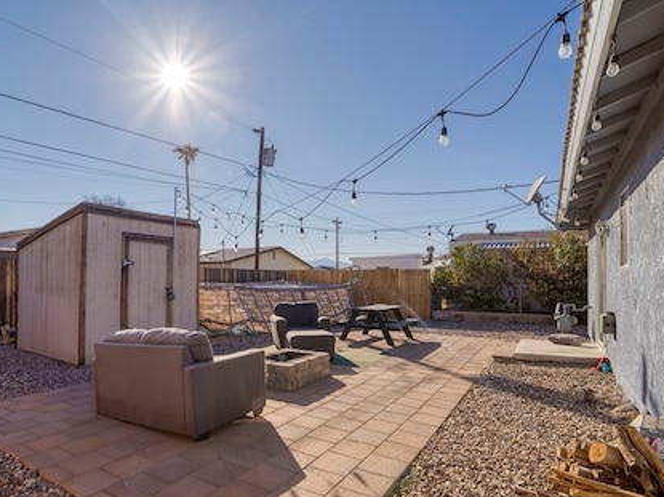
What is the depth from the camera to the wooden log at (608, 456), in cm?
228.2
